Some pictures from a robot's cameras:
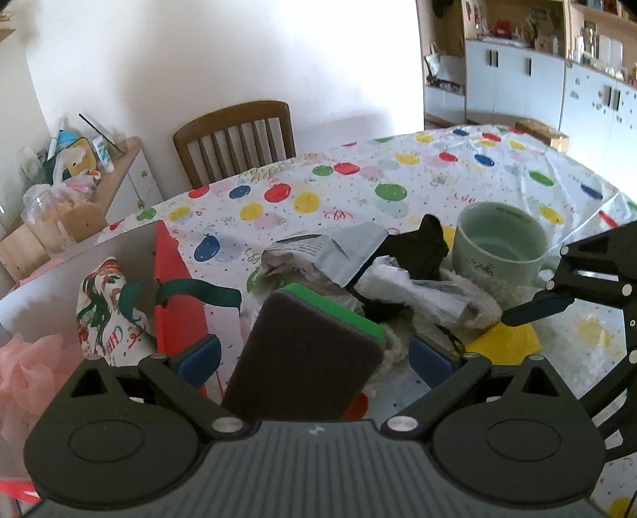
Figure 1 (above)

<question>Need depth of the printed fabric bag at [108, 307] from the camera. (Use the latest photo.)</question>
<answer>201 millimetres.</answer>
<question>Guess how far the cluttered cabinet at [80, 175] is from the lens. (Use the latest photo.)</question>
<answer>548 millimetres.</answer>
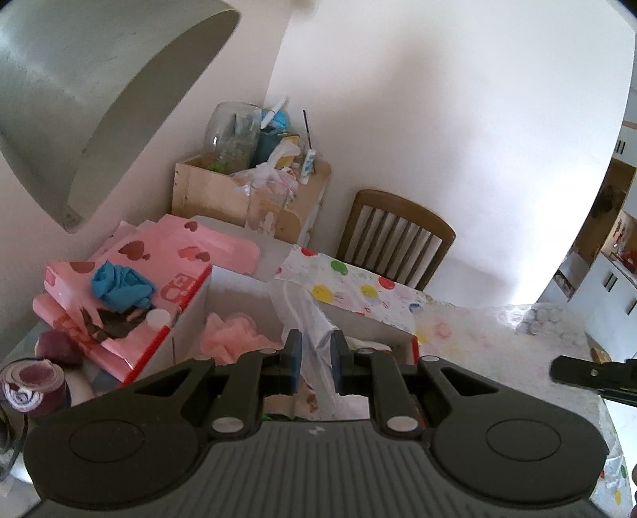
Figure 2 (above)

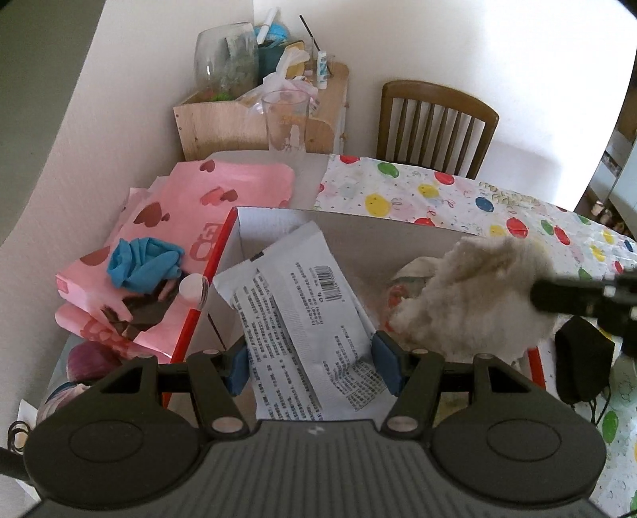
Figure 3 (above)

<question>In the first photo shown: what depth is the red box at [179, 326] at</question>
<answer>189 millimetres.</answer>
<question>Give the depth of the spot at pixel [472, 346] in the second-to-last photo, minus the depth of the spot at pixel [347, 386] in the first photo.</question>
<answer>419 millimetres.</answer>
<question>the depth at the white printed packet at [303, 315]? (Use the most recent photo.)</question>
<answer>143 millimetres.</answer>
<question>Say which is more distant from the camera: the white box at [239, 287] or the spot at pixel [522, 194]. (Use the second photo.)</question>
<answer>The spot at pixel [522, 194].</answer>
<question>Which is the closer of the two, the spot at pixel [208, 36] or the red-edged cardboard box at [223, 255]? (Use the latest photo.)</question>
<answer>The red-edged cardboard box at [223, 255].</answer>
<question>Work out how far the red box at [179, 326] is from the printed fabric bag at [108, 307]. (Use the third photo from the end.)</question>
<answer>78 millimetres.</answer>
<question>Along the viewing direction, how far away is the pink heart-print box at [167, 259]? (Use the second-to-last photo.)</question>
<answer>483 millimetres.</answer>
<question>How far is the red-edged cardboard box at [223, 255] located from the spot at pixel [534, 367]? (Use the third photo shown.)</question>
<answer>280 millimetres.</answer>
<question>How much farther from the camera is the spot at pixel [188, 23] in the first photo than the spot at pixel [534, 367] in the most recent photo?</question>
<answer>539 millimetres.</answer>
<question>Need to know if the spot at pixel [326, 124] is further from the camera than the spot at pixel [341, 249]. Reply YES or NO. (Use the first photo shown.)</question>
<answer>YES.</answer>
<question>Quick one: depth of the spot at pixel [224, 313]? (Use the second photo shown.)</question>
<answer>382 millimetres.</answer>
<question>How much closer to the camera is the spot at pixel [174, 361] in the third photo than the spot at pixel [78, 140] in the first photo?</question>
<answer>461 millimetres.</answer>
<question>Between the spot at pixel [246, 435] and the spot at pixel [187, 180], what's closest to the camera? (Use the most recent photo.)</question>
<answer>The spot at pixel [246, 435].</answer>
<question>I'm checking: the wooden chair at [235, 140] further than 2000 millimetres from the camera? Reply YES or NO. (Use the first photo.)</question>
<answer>NO.</answer>
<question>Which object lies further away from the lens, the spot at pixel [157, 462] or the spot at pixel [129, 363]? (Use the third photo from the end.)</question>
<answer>The spot at pixel [129, 363].</answer>
